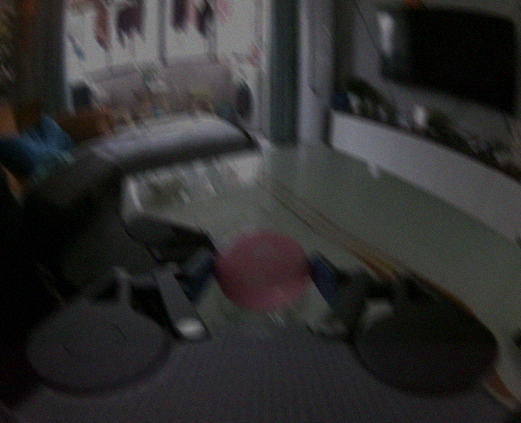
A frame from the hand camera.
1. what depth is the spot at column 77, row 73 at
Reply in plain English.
Depth: 58.7 inches.
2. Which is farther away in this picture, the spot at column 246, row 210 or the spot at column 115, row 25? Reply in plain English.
The spot at column 115, row 25, it's more distant.
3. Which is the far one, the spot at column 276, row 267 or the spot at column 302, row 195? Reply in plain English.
It would be the spot at column 302, row 195.
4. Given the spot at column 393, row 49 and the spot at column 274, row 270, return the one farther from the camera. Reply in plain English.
I think the spot at column 393, row 49.
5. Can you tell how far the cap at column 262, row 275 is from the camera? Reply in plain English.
Maybe 4.6 inches.
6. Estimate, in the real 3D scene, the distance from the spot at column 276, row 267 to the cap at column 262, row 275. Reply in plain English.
Best guess: 0.3 inches.
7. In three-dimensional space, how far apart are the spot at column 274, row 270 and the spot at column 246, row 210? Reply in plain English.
approx 14.1 inches
